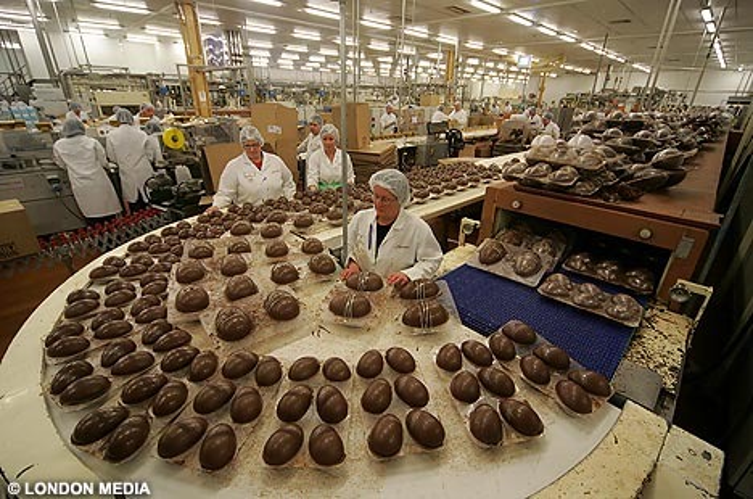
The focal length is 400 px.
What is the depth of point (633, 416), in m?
0.983
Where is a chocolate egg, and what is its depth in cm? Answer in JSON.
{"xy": [98, 425], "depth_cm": 91.9}
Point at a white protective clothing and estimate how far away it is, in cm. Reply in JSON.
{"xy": [395, 247], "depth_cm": 182.5}
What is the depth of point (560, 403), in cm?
99.2
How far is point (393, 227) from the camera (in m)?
1.811
